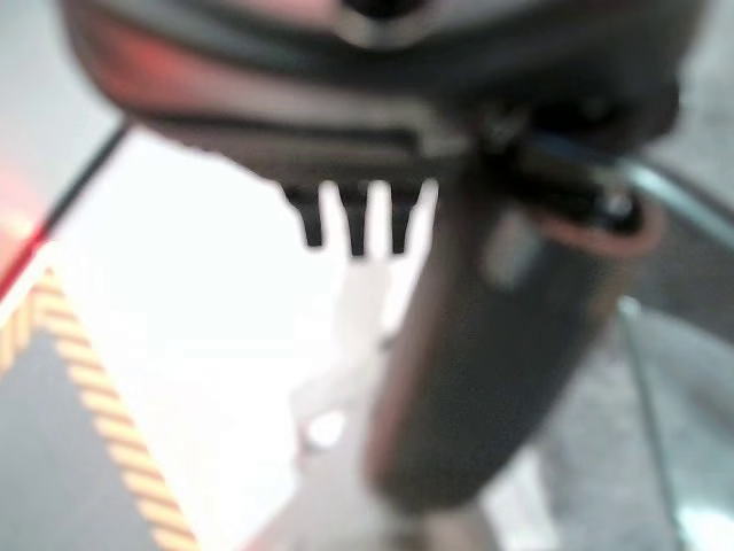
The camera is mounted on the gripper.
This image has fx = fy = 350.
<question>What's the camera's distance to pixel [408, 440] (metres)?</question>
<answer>Approx. 0.079 metres</answer>
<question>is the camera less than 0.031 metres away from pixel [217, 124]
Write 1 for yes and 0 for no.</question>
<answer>0</answer>
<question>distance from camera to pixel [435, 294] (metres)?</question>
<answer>Approx. 0.064 metres</answer>
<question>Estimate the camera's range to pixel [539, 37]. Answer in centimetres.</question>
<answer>Approx. 3.8 centimetres</answer>
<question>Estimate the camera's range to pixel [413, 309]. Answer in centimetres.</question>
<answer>Approx. 7.2 centimetres</answer>
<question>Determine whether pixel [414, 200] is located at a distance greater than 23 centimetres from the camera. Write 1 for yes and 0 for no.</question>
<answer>0</answer>
